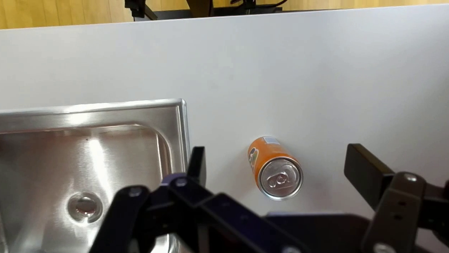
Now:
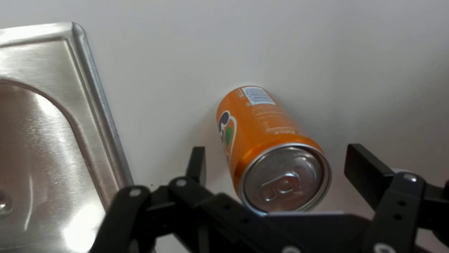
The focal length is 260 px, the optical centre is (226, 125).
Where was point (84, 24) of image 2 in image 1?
[186, 99]
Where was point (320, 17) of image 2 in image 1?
[307, 102]
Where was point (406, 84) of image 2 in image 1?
[365, 143]
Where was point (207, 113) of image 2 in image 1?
[242, 150]
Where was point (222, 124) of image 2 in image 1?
[251, 154]
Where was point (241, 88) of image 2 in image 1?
[262, 137]
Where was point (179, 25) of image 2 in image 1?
[232, 102]
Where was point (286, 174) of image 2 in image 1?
[280, 172]
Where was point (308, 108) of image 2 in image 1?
[303, 152]
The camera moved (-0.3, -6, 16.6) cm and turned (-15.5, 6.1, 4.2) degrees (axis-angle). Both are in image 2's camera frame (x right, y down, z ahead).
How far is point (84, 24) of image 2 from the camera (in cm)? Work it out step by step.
In image 1: (186, 99)
Lens distortion: small
Corrected for the turn = (186, 99) rotated by (15.5, -6.1, -4.2) degrees = (149, 27)
Disparity in x = 149 - 84 = 65 px
Pixels from centre = 149 - 226 = -77 px
Depth = (focal length * move right - pixels from centre * move ahead) / disparity = (260 * (-0.3) - (-77) * 16.6) / 65 = (-78 - (-1278.2)) / 65 = 1200.2 / 65 = 18.5 cm
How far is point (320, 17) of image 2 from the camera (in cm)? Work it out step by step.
In image 1: (307, 102)
Lens distortion: small
Corrected for the turn = (307, 102) rotated by (15.5, -6.1, -4.2) degrees = (277, 24)
Disparity in x = 277 - 320 = -43 px
Pixels from centre = 277 - 226 = 51 px
Depth = (focal length * move right - pixels from centre * move ahead) / disparity = (260 * (-0.3) - 51 * 16.6) / (-43) = (-78 - 846.6) / (-43) = -924.6 / (-43) = 21.5 cm
